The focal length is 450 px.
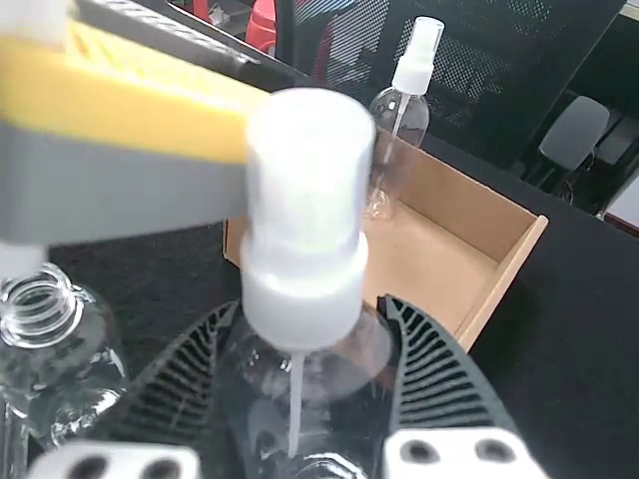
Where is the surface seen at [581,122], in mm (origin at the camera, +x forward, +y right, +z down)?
(680, 400, -169)

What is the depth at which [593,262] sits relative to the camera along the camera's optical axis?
0.348 m

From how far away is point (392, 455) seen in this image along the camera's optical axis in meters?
0.078

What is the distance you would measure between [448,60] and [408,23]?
70 mm

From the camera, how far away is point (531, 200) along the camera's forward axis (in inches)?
15.31

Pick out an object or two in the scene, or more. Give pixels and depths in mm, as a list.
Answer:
- cardboard box (469,205): 326 mm
- bottle (301,383): 98 mm

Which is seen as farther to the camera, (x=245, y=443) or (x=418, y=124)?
(x=418, y=124)

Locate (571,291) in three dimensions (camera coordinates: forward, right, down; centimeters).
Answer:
(32.2, 18.2, 4.0)

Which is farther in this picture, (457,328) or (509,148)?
(509,148)

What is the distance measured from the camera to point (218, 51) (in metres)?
0.110

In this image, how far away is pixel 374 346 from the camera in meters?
0.104

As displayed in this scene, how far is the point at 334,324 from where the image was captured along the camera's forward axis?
0.304 feet

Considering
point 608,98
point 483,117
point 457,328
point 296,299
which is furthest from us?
point 608,98

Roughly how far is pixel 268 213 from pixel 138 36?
5.6 centimetres

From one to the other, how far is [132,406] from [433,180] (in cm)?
28.2

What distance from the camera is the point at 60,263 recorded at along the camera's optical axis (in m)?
0.267

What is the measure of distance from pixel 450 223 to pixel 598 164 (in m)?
1.293

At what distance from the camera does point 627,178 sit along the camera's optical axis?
1.344m
